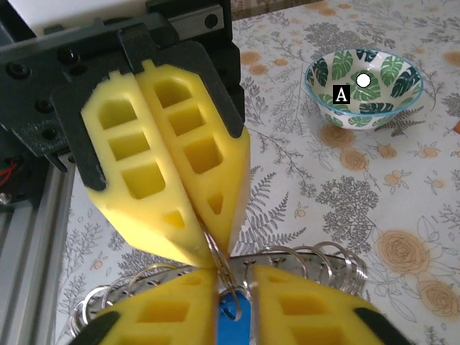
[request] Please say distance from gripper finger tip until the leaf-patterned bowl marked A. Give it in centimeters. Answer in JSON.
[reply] {"result_cm": 34.3}
